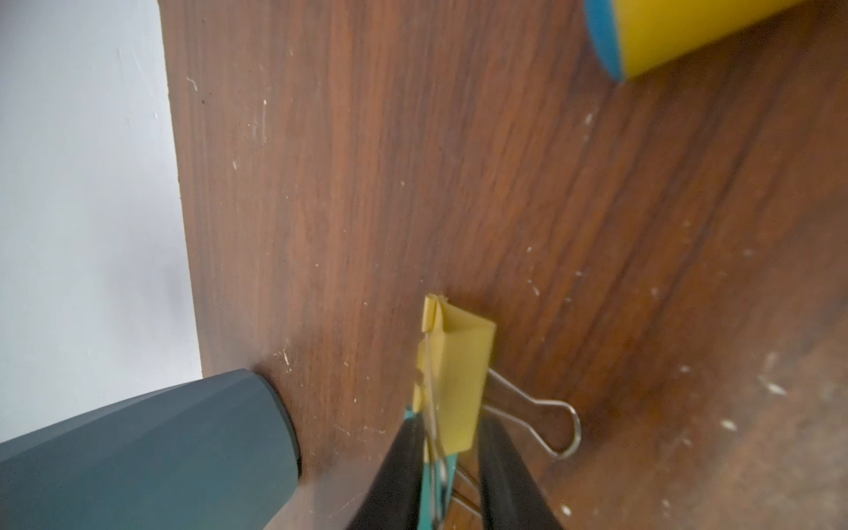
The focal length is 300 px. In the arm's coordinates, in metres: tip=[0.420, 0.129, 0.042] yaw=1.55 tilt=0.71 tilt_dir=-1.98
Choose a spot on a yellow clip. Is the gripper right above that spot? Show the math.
Yellow clip: at (453, 376)
Going straight down, the gripper lands at: (440, 437)
Error right in the picture ≈ 0.000 m
Error up in the picture ≈ 0.016 m
Picture right, in the arm's axes = (cos(yaw), sin(yaw)) = (cos(1.55), sin(1.55)) = (0.021, 1.000)
Picture up, in the arm's axes = (-sin(yaw), cos(yaw)) = (-1.000, 0.021)
Move = error right · picture right + error up · picture up = 0.000 · (0.021, 1.000) + 0.016 · (-1.000, 0.021) = (-0.016, 0.000) m
New position = tip + move = (0.420, 0.129) + (-0.016, 0.000) = (0.404, 0.129) m
Distance to move = √((-0.016)² + 0.000²) = 0.016 m
Lined up (within 0.02 m)? 0.016 < 0.02, so yes
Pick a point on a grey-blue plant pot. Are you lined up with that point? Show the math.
Grey-blue plant pot: at (137, 458)
Going straight down, the gripper lands at: (440, 437)
Error right in the picture ≈ -0.161 m
Error up in the picture ≈ -0.059 m
Picture right, in the arm's axes = (cos(yaw), sin(yaw)) = (cos(1.55), sin(1.55)) = (0.021, 1.000)
Picture up, in the arm's axes = (-sin(yaw), cos(yaw)) = (-1.000, 0.021)
Move = error right · picture right + error up · picture up = -0.161 · (0.021, 1.000) + (-0.059) · (-1.000, 0.021) = (0.056, -0.162) m
New position = tip + move = (0.420, 0.129) + (0.056, -0.162) = (0.476, -0.033) m
Distance to move = √(0.056² + (-0.162)²) = 0.171 m
Lined up (within 0.02 m)? 0.171 ≥ 0.02, so no
